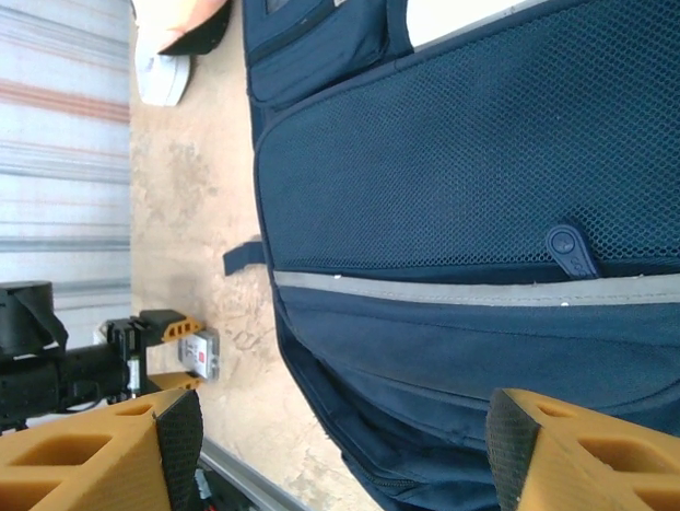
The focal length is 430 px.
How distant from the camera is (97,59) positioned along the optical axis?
0.71m

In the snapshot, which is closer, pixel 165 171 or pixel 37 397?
pixel 37 397

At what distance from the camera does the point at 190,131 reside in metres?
0.54

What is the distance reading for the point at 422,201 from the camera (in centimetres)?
20.0

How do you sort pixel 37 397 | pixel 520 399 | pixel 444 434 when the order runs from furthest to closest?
pixel 37 397 > pixel 444 434 > pixel 520 399

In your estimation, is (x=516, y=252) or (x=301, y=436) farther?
(x=301, y=436)

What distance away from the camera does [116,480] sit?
6.3cm

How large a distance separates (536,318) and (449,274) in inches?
1.65

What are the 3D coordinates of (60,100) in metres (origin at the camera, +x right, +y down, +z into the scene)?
(-0.444, -0.247, 0.677)

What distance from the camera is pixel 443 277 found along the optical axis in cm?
19.7

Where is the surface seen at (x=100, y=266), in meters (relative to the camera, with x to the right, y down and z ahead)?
(-0.409, 0.019, 0.728)

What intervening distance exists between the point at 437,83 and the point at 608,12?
6.6cm

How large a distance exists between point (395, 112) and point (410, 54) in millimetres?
31

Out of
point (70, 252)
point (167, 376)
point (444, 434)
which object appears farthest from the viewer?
point (70, 252)

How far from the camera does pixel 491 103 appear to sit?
6.81 inches

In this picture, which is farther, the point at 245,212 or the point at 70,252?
the point at 70,252

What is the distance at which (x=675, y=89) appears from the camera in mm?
135

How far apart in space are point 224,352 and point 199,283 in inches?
3.74

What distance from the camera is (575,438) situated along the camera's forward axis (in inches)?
2.74

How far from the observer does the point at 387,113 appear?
208 mm

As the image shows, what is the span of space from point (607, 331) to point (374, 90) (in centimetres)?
14.8

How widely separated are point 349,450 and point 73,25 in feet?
2.54

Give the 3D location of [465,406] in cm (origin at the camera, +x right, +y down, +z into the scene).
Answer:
(5.8, 7.0, 19.7)
